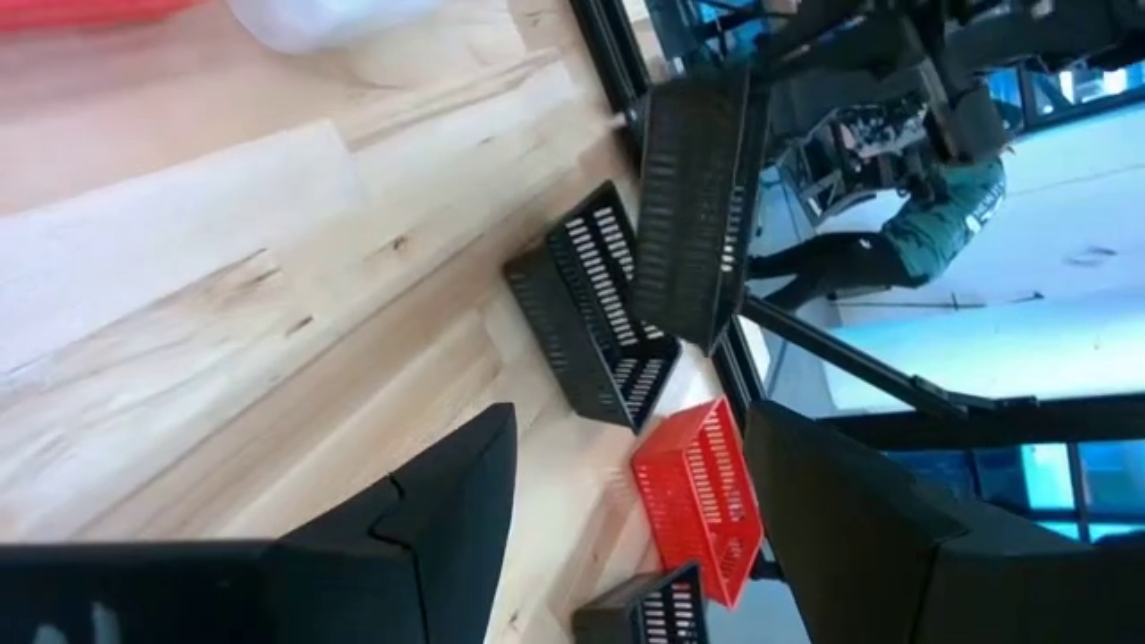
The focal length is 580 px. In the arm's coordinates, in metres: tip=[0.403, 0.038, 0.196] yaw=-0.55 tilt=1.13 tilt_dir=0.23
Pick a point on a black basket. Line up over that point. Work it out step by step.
Black basket: pixel (666, 609)
Where the gripper would land: (158, 479)
Gap right in the picture ≈ 0.359 m
Gap up in the picture ≈ -0.074 m
Picture right, in the arm's axes = (cos(yaw), sin(yaw)) = (cos(-0.55), sin(-0.55)) = (0.853, -0.523)
Picture up, in the arm's axes = (-sin(yaw), cos(yaw)) = (0.523, 0.853)
Move = gap right × picture right + gap up × picture up = 0.359 × (0.853, -0.523) + (-0.074) × (0.523, 0.853) = (0.268, -0.251) m
Target = tip + move = (0.403, 0.038) + (0.268, -0.251) = (0.671, -0.213) m
Distance to move = √(0.268² + (-0.251)²) = 0.367 m
Lined up before moving (within 0.02 m)? 0.367 ≥ 0.02, so no
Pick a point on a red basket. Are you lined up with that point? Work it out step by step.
Red basket: pixel (686, 491)
Where the gripper would land: (158, 479)
Gap right in the picture ≈ 0.364 m
Gap up in the picture ≈ 0.016 m (measured in the arm's xy plane; from this camera angle, the point appears below the landing spot)
Picture right, in the arm's axes = (cos(yaw), sin(yaw)) = (cos(-0.55), sin(-0.55)) = (0.853, -0.523)
Picture up, in the arm's axes = (-sin(yaw), cos(yaw)) = (0.523, 0.853)
Move = gap right × picture right + gap up × picture up = 0.364 × (0.853, -0.523) + 0.016 × (0.523, 0.853) = (0.319, -0.177) m
Target = tip + move = (0.403, 0.038) + (0.319, -0.177) = (0.722, -0.139) m
Distance to move = √(0.319² + (-0.177)²) = 0.365 m
Lined up (within 0.02 m)? 0.365 ≥ 0.02, so no
